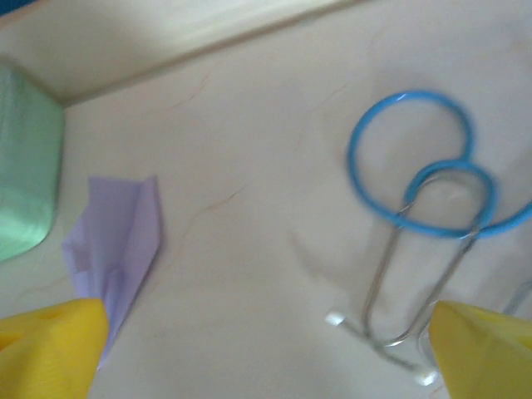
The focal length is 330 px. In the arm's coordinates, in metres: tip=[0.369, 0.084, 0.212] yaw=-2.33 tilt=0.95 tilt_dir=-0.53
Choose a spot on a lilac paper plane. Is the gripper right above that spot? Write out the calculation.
Lilac paper plane: pixel (111, 244)
Spot straight below the gripper: (340, 341)
Offset right in the picture ≈ -0.252 m
Offset up in the picture ≈ 0.104 m
Picture right, in the arm's axes = (cos(yaw), sin(yaw)) = (cos(-2.33), sin(-2.33)) = (-0.688, -0.725)
Picture up, in the arm's axes = (-sin(yaw), cos(yaw)) = (0.725, -0.688)
Move = offset right * picture right + offset up * picture up = -0.252 * (-0.688, -0.725) + 0.104 * (0.725, -0.688) = (0.249, 0.111) m
Goal = tip + move = (0.369, 0.084) + (0.249, 0.111) = (0.618, 0.195) m
Distance to move = sqrt(0.249^2 + 0.111^2) = 0.273 m
Lined up (within 0.02 m)? 0.273 >= 0.02, so no
